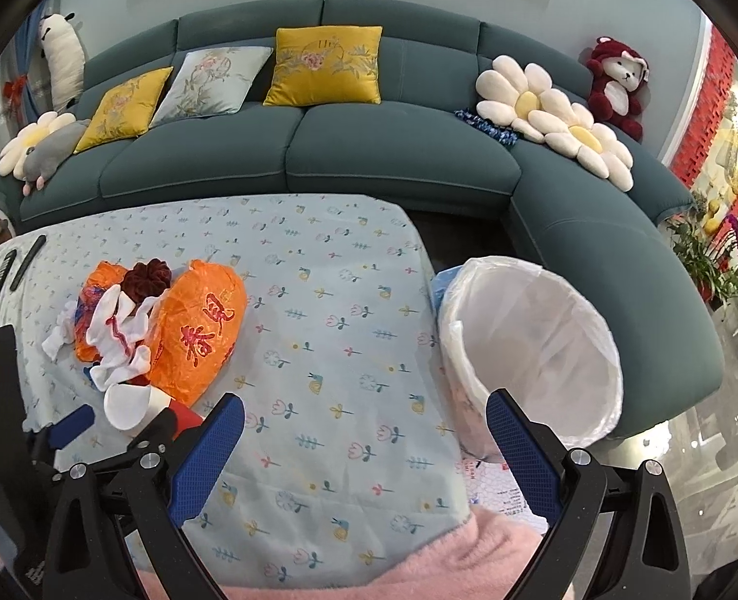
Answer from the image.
(1) What's the camera depth reading for pixel (215, 374)? Answer in cm.
Solution: 25
(2) What's the 3D distance the teal sofa at (400, 151) to the white-lined trash bin at (531, 345)? Answer in cm.
Solution: 61
(3) How far is pixel (541, 161) from me, looking through this camera? Answer in cm.
Solution: 81
(4) Am I right that the pink rug at (414, 569) is closer to the camera than the teal sofa at (400, 151), or not? True or false?
Solution: true
(5) What depth would a depth sensor at the camera report for pixel (422, 363)? Answer in cm.
Solution: 29
